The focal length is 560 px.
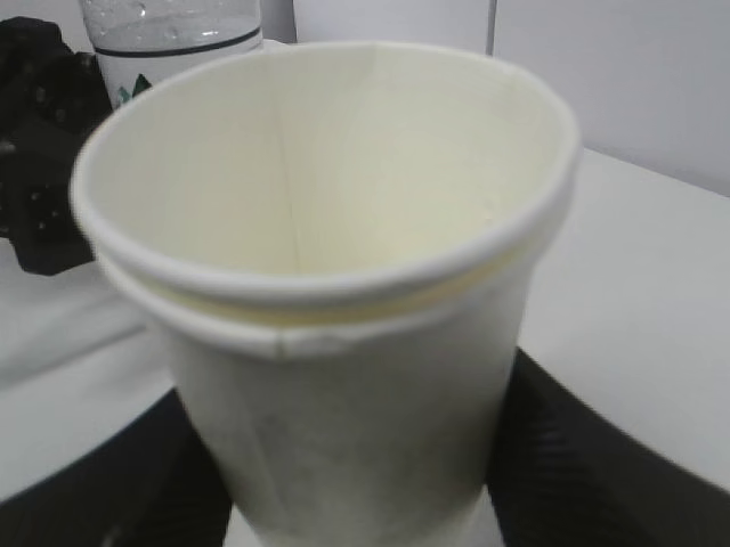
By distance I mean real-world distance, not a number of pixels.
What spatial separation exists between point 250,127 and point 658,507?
8.0 cm

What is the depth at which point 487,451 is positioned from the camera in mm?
98

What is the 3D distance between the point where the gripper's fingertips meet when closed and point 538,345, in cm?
14.3

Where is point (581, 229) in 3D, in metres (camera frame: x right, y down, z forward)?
(0.120, -0.013, 0.317)

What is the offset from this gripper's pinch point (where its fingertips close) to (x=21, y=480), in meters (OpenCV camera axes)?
(-0.123, 0.056, 0.081)

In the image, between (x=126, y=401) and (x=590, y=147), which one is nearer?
(x=126, y=401)

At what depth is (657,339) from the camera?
0.241 meters

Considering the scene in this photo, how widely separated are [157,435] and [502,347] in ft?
0.166

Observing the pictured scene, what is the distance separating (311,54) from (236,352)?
0.187 feet

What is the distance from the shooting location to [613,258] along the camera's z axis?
292 millimetres

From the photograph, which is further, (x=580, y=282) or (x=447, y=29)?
(x=447, y=29)

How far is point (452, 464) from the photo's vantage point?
0.087 metres

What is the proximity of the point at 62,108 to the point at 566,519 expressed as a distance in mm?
227

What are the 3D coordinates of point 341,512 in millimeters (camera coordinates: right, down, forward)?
(-4, 39, 85)

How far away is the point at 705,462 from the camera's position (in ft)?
0.624

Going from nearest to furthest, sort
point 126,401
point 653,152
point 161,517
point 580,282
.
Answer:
point 161,517, point 126,401, point 580,282, point 653,152

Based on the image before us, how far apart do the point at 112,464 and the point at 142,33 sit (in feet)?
0.512

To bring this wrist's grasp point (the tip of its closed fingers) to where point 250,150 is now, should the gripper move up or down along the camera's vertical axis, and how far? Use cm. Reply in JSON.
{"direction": "up", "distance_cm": 4.3}

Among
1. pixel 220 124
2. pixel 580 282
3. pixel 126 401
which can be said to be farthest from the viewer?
pixel 580 282

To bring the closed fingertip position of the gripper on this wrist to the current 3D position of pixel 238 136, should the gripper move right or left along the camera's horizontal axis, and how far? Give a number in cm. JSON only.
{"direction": "left", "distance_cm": 2.1}

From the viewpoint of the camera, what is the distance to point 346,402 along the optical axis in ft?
0.214

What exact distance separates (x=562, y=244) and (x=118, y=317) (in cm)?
23.4

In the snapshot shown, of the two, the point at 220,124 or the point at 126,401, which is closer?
the point at 220,124

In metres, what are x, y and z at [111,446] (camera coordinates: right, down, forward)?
(-0.036, 0.027, 0.079)

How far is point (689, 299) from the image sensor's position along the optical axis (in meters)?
0.261

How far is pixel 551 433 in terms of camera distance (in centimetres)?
8.1

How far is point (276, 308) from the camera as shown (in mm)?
57
